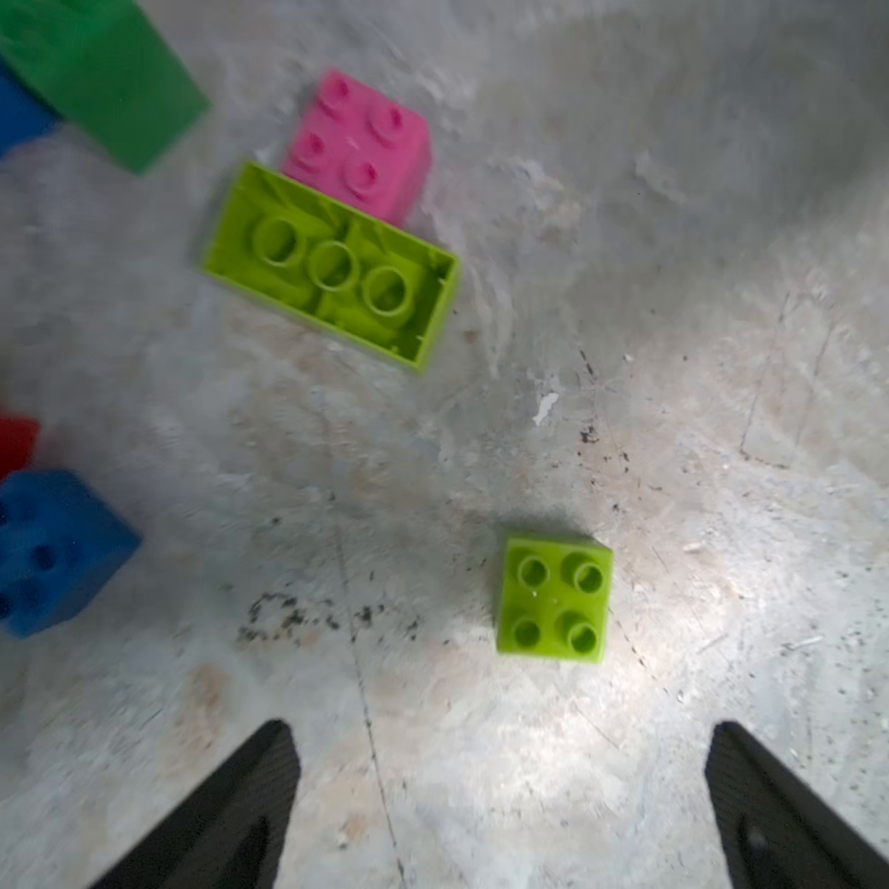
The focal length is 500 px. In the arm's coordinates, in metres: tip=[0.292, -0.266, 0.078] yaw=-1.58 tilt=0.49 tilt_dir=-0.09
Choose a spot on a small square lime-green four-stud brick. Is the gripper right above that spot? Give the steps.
Small square lime-green four-stud brick: at (558, 572)
Going straight down, the gripper lands at: (495, 643)
Gap right in the picture: about 0.018 m
Gap up in the picture: about 0.019 m
Picture right, in the arm's axes = (cos(yaw), sin(yaw)) = (cos(-1.58), sin(-1.58)) = (-0.009, -1.000)
Picture up, in the arm's axes = (-sin(yaw), cos(yaw)) = (1.000, -0.009)
Move = gap right * picture right + gap up * picture up = 0.018 * (-0.009, -1.000) + 0.019 * (1.000, -0.009) = (0.019, -0.018) m
New position = tip + move = (0.292, -0.266) + (0.019, -0.018) = (0.311, -0.284) m
Length of the move = sqrt(0.019^2 + (-0.018)^2) = 0.026 m
Lined up (within 0.02 m)? 0.026 >= 0.02, so no
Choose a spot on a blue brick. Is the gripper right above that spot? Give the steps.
Blue brick: at (34, 553)
Going straight down, the gripper lands at: (495, 643)
Gap right in the picture: about -0.127 m
Gap up in the picture: about 0.027 m
Picture right, in the arm's axes = (cos(yaw), sin(yaw)) = (cos(-1.58), sin(-1.58)) = (-0.009, -1.000)
Picture up, in the arm's axes = (-sin(yaw), cos(yaw)) = (1.000, -0.009)
Move = gap right * picture right + gap up * picture up = -0.127 * (-0.009, -1.000) + 0.027 * (1.000, -0.009) = (0.028, 0.127) m
New position = tip + move = (0.292, -0.266) + (0.028, 0.127) = (0.320, -0.139) m
Length of the move = sqrt(0.028^2 + 0.127^2) = 0.130 m
Lined up (within 0.02 m)? 0.130 >= 0.02, so no
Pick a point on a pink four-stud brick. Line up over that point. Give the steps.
Pink four-stud brick: at (360, 155)
Going straight down, the gripper lands at: (495, 643)
Gap right in the picture: about -0.039 m
Gap up in the picture: about 0.134 m
Picture right, in the arm's axes = (cos(yaw), sin(yaw)) = (cos(-1.58), sin(-1.58)) = (-0.009, -1.000)
Picture up, in the arm's axes = (-sin(yaw), cos(yaw)) = (1.000, -0.009)
Move = gap right * picture right + gap up * picture up = -0.039 * (-0.009, -1.000) + 0.134 * (1.000, -0.009) = (0.134, 0.038) m
New position = tip + move = (0.292, -0.266) + (0.134, 0.038) = (0.426, -0.228) m
Length of the move = sqrt(0.134^2 + 0.038^2) = 0.139 m
Lined up to begin with (within 0.02 m)? 0.139 >= 0.02, so no
